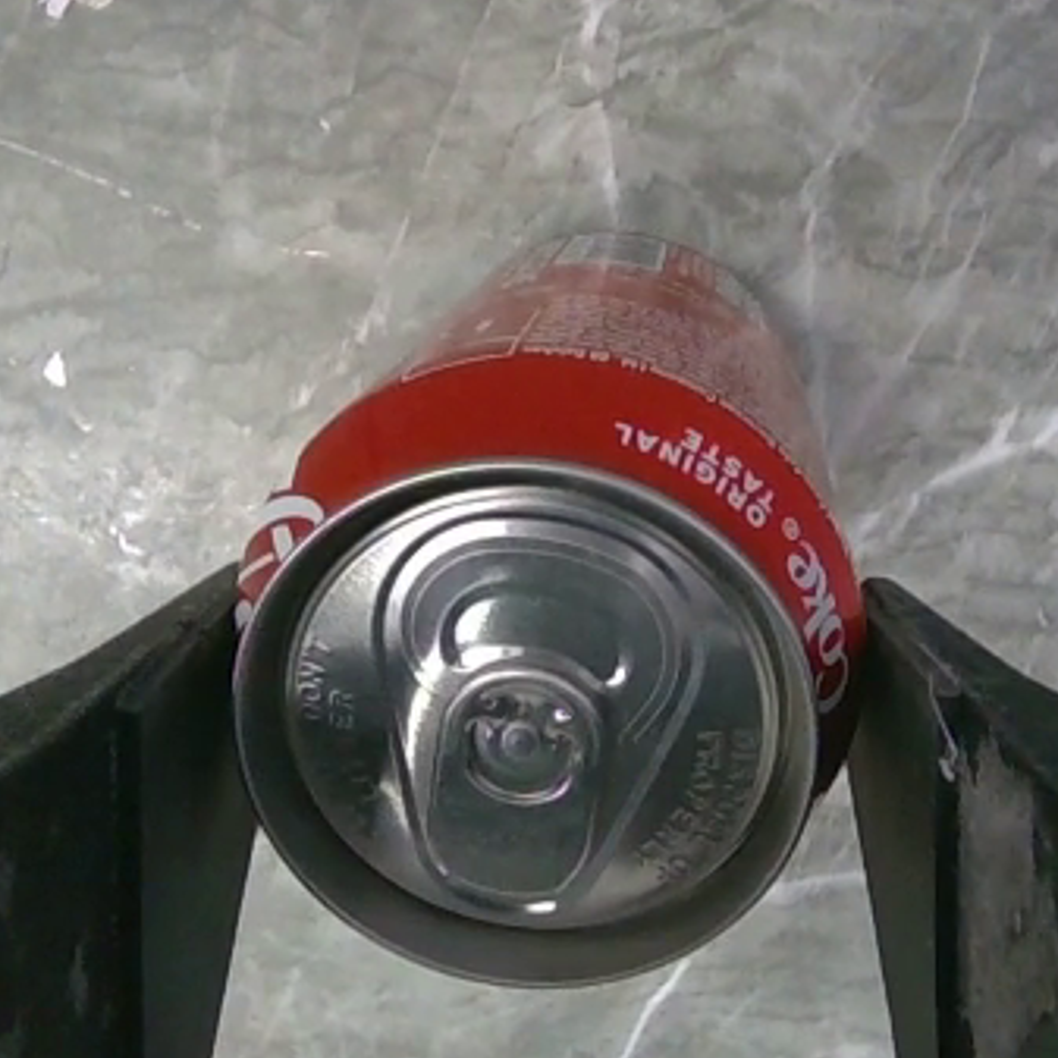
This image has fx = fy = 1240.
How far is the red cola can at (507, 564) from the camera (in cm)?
11.6
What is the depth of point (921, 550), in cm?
22.6
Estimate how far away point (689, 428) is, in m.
0.111
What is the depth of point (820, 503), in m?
0.119
